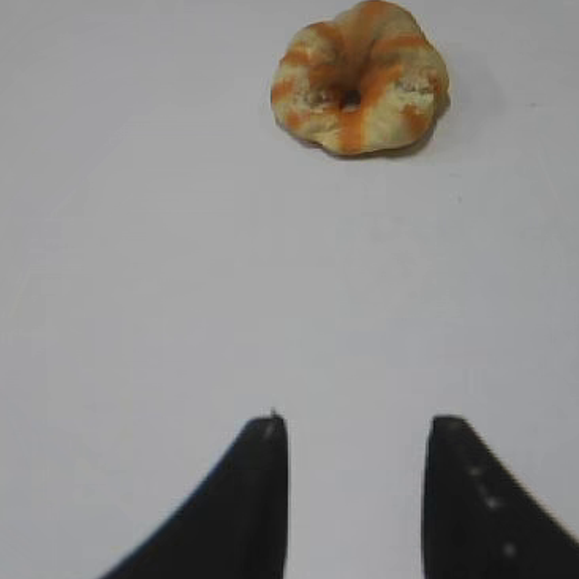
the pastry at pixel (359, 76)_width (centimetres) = 9.7
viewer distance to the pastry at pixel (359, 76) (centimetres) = 45.1
